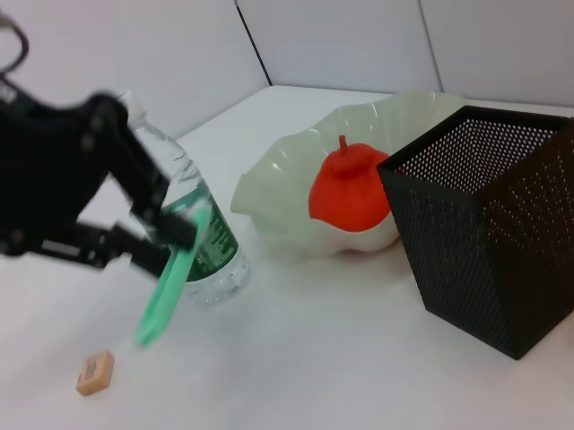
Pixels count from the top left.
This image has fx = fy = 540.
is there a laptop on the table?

no, there isn't

Which is farther from the spot the photo was taken from, the point near (351, 188) or the fruit plate near (282, 193)?

That would be the fruit plate.

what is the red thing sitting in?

the red thing is in the pale bowl with the wavy rim.

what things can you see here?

there's a dark gripper, a green stick-like piece, a clear bottle with a green label, a small wooden block, a pale wavy bowl, a red fruit-shaped object and a black mesh container.

Please report the distance between the lens and point (75, 338). (Unit: inches)

19 inches.

Please identify which of point (30, 278) and point (295, 172) is nearest the camera.

Point (295, 172) is nearer the lens.

